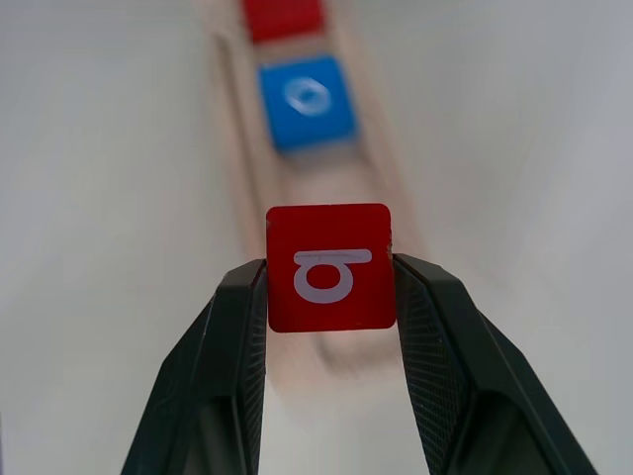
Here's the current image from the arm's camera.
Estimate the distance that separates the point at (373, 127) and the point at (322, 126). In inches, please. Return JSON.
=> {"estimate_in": 0.9}
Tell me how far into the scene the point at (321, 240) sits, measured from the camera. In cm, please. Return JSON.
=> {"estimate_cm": 9.7}
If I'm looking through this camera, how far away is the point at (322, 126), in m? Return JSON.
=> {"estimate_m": 0.142}
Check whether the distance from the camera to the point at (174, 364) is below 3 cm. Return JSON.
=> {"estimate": false}
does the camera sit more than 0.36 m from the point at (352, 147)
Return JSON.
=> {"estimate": false}
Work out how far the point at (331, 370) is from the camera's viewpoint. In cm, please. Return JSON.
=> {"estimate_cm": 12.7}
